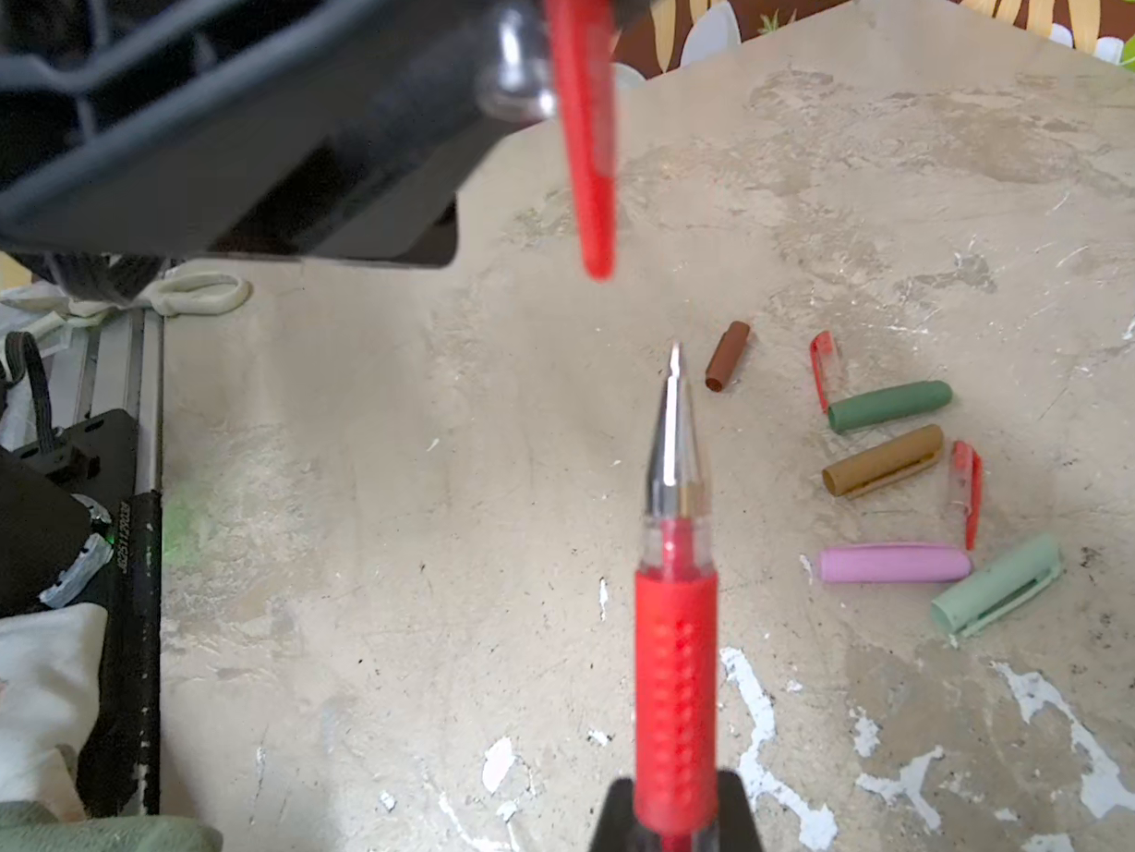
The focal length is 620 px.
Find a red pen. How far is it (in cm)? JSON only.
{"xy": [675, 575], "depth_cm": 7.1}
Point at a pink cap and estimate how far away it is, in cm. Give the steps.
Pixel: (873, 560)
Edge pixels: (819, 562), (971, 562)
Span in the image = 971 - 819 = 152 px
Physical span ≈ 5.8 cm
Depth = focal length × physical span / span in the image = 620 × 5.8 / 152 = 23.7 cm
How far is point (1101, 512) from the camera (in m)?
0.26
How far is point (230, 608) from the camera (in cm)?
29.2
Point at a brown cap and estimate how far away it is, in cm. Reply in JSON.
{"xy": [730, 347], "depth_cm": 33.5}
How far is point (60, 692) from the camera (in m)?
0.24
